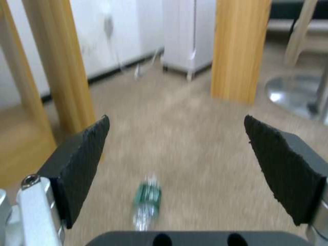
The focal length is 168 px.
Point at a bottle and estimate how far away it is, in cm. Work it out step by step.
Pixel: (147, 201)
Endpoints: (133, 202), (160, 205)
Apparent span = √((160 − 133)² + (205 − 202)²) = 27 px
True span ≈ 7.2 cm
Depth = focal length × true span ÷ apparent span = 168 × 7.2 ÷ 27 = 44.8 cm
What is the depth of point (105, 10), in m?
1.213
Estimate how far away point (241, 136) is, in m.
0.682
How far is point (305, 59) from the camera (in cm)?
132.5
